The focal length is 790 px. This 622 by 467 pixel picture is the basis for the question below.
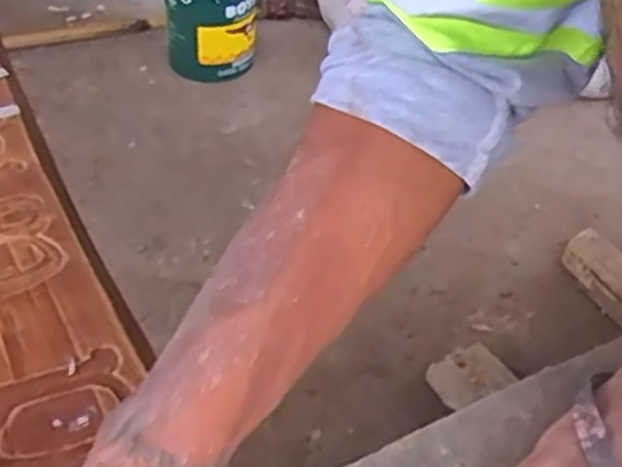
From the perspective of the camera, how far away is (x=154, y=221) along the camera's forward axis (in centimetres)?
120.0

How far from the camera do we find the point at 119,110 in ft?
4.495

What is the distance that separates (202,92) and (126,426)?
1.180m

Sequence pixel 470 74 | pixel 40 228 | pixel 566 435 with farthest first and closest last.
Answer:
pixel 40 228 → pixel 566 435 → pixel 470 74

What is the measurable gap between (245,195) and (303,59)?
1.287 ft

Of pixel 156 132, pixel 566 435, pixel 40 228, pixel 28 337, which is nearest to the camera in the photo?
pixel 566 435

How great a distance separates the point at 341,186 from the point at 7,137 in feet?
1.819

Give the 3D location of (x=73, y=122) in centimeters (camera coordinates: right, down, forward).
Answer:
(-40.2, -19.3, 134.2)

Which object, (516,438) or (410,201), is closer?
(410,201)

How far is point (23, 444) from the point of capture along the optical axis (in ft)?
1.483

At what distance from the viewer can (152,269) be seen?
1.152 metres

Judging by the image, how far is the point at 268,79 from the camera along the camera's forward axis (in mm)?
1481

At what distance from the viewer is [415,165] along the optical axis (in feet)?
1.076

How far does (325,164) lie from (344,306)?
5.8 cm

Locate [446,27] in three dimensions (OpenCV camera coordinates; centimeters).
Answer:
(5.5, -8.4, 31.0)

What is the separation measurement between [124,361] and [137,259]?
2.203ft

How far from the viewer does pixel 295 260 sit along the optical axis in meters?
0.307

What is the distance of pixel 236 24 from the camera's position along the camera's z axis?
139.6 cm

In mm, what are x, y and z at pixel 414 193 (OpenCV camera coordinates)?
(44, -17, 331)

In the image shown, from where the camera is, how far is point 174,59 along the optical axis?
1.427m

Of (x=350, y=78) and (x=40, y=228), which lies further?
(x=40, y=228)

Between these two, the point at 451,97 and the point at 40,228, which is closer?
the point at 451,97

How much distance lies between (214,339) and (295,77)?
48.67 inches
